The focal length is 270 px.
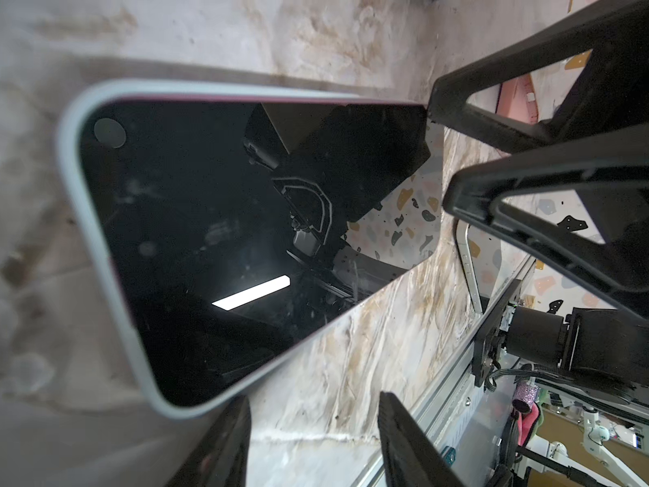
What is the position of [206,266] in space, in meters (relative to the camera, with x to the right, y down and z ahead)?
(-0.030, 0.006, 0.068)

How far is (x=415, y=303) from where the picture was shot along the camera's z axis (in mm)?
186

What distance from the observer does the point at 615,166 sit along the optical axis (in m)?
0.07

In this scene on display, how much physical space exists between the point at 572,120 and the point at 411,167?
6.5 centimetres

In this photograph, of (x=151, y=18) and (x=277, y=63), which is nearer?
(x=151, y=18)

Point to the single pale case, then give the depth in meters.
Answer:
(70, 181), 0.052 meters

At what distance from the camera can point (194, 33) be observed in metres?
0.07

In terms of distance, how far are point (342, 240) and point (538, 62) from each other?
0.09 m

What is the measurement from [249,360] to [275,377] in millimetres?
27

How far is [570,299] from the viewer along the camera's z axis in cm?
58.5

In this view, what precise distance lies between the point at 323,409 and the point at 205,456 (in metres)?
0.07

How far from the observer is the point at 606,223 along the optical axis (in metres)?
0.12

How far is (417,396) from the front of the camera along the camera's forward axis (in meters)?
0.21

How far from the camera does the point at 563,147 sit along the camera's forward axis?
0.08 m

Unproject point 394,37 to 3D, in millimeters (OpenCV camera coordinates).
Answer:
(32, -88, 131)

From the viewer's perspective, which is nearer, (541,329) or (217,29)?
(217,29)

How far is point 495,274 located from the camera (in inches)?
11.82
